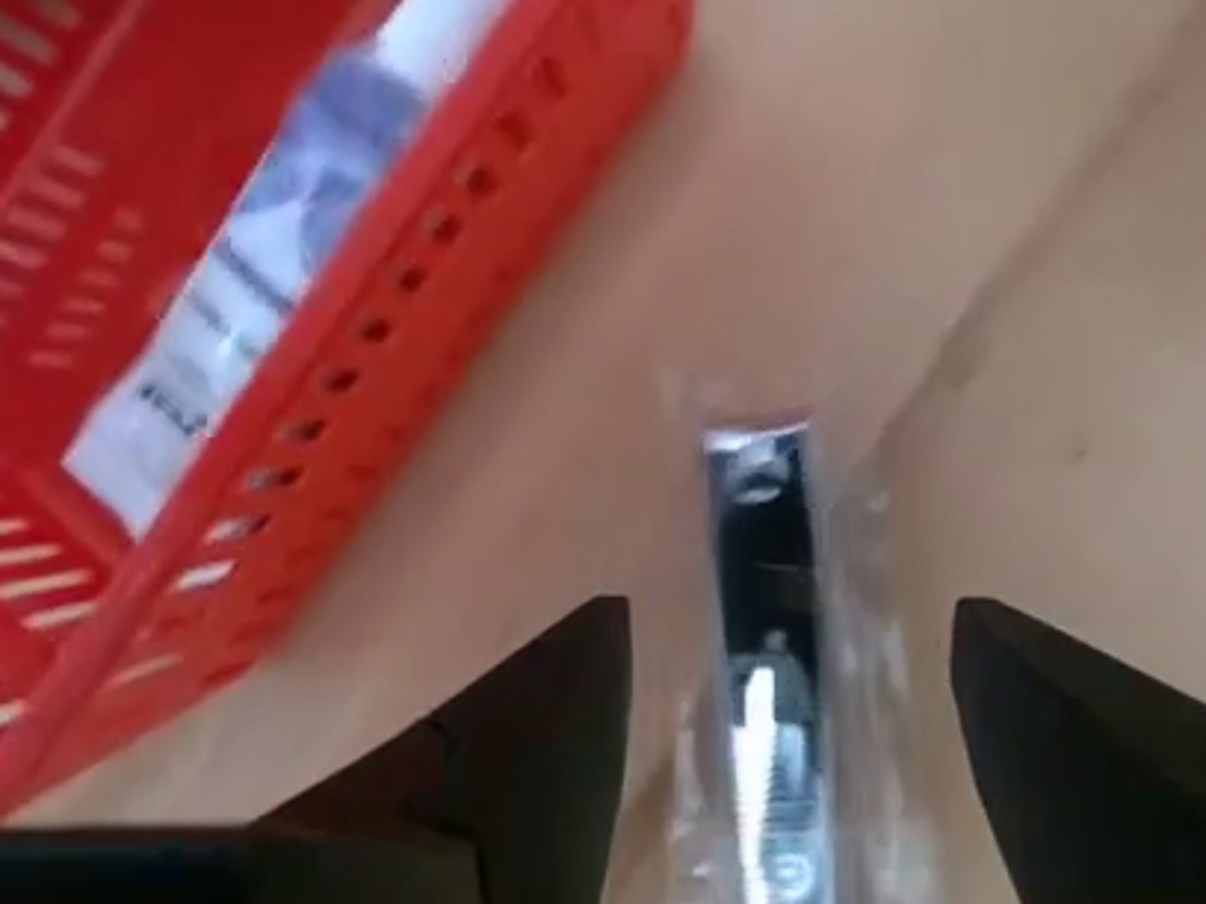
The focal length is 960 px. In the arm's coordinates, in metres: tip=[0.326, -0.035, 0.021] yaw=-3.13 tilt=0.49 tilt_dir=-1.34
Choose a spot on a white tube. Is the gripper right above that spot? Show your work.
White tube: at (249, 314)
Going straight down, the gripper lands at: (804, 643)
Error right in the image ≈ -0.080 m
Error up in the image ≈ 0.048 m
Image right, in the arm's axes = (cos(yaw), sin(yaw)) = (cos(-3.13), sin(-3.13)) = (-1.000, -0.012)
Image up, in the arm's axes = (-sin(yaw), cos(yaw)) = (0.012, -1.000)
Move = error right × image right + error up × image up = -0.080 × (-1.000, -0.012) + 0.048 × (0.012, -1.000) = (0.081, -0.047) m
New position = tip + move = (0.326, -0.035) + (0.081, -0.047) = (0.407, -0.082) m
Length of the move = √(0.081² + (-0.047)²) = 0.094 m
Lined up (within 0.02 m)? 0.094 ≥ 0.02, so no
